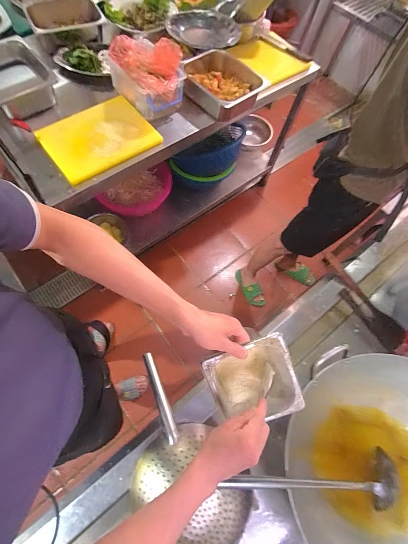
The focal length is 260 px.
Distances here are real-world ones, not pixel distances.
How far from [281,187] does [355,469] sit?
2.186 m

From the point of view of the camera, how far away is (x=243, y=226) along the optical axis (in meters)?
2.617

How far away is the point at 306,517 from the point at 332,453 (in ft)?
0.502

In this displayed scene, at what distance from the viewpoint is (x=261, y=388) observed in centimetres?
57.1

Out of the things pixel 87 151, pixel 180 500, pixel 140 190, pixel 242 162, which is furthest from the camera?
pixel 242 162

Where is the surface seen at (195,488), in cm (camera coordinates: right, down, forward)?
(-1.4, 32.8, 37.4)

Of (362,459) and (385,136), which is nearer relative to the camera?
(362,459)

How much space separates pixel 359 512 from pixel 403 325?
55.6 centimetres

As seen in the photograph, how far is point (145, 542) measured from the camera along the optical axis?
0.327 meters

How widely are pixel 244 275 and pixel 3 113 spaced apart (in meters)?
1.431

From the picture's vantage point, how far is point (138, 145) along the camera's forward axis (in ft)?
3.437

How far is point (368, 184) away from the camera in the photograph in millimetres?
885

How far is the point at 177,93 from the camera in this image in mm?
1060

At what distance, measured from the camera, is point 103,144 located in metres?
1.023

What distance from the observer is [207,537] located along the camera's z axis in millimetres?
518

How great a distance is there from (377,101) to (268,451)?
0.973 meters

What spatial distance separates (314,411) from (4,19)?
204.8 cm

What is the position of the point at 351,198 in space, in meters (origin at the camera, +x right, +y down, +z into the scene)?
(0.487, -0.240, 0.938)

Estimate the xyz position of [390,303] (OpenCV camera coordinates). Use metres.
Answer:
(0.618, 0.111, 0.927)

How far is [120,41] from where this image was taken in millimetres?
1065

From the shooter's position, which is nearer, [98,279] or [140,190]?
[98,279]

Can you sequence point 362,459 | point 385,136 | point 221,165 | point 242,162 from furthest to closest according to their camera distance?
point 242,162 > point 221,165 > point 385,136 > point 362,459

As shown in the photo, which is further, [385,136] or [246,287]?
[246,287]
